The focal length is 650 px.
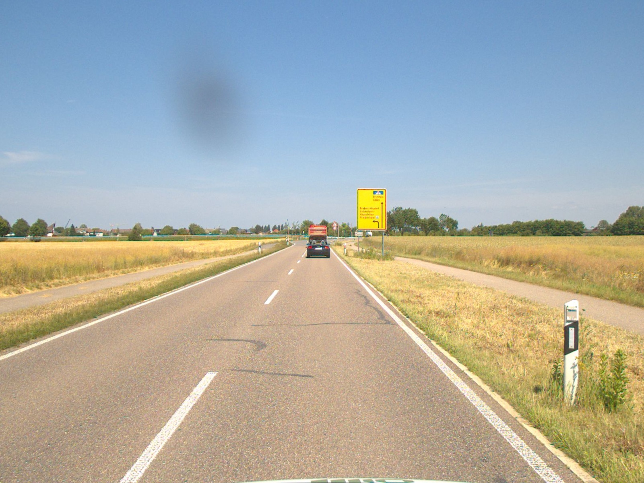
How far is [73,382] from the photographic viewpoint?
7060 mm

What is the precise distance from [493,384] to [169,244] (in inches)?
2036

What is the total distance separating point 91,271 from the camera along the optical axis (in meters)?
32.4

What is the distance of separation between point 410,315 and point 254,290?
7.14m

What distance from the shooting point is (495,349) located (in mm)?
8863

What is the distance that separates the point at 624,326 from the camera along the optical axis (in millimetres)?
12893

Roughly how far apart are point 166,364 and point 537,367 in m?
4.46

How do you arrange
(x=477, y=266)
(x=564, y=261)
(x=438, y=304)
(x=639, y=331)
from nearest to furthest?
(x=639, y=331) → (x=438, y=304) → (x=564, y=261) → (x=477, y=266)

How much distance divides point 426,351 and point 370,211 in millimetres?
40561

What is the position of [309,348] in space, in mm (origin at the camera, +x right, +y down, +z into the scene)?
(-177, 1419, 9040)

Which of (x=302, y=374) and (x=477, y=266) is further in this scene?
(x=477, y=266)

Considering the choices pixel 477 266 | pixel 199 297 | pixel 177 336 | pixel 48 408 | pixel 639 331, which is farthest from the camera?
pixel 477 266

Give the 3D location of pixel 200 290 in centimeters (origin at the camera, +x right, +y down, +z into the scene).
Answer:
(-361, 140, 1936)

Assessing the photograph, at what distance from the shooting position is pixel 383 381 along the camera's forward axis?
705cm

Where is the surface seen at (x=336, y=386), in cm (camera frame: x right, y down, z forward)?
(15, 144, 680)

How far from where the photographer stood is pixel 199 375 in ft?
24.0

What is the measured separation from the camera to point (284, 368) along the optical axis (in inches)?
304

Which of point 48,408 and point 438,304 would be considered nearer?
point 48,408

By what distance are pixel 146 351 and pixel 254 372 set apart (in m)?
2.24

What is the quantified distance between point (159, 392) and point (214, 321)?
215 inches

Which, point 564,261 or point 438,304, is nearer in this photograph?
point 438,304

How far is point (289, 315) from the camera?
1285 cm

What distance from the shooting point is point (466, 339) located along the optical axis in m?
9.78
